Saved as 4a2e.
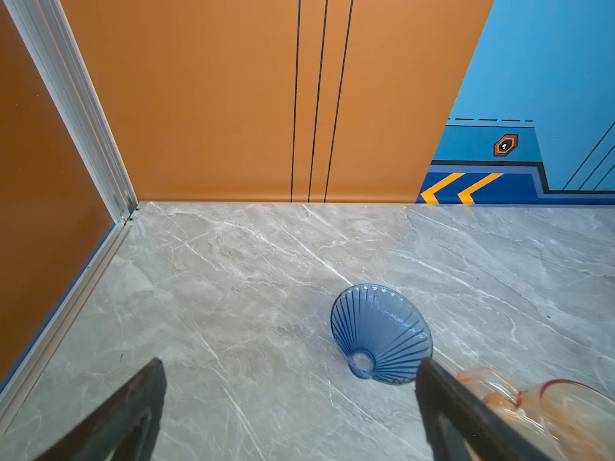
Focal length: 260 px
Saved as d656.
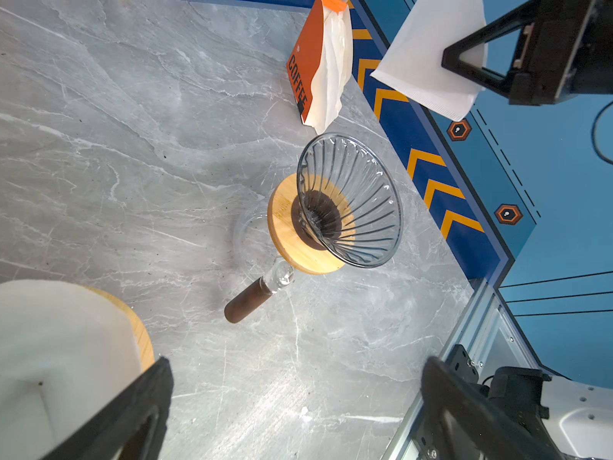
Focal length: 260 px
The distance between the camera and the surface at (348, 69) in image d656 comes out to 42 cm.
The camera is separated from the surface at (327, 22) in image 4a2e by 37 cm.
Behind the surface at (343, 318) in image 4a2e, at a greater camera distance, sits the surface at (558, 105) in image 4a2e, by 22 cm.
